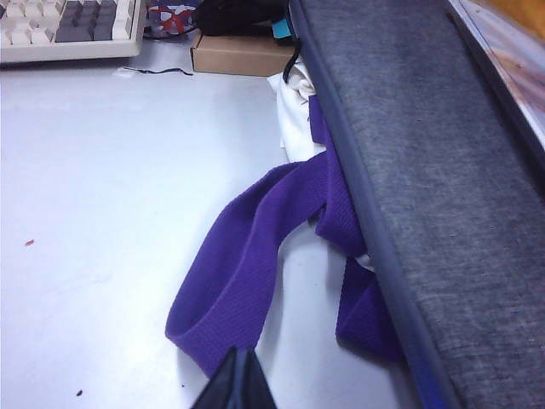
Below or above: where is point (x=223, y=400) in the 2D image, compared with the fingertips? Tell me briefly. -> Point (x=223, y=400) appears below the fingertips in the 2D image.
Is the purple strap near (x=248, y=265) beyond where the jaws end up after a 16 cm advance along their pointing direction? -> No.
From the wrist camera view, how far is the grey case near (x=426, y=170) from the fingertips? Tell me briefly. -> Something like 15.3 cm.
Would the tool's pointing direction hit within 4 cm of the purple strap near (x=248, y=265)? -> No.
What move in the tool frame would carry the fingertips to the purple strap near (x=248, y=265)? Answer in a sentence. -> The gripper should go 0.9 cm to the left, 5.8 cm down and 10.0 cm forward.
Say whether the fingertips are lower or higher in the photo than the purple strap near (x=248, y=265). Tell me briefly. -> In the photo, the fingertips appear lower than the purple strap near (x=248, y=265).
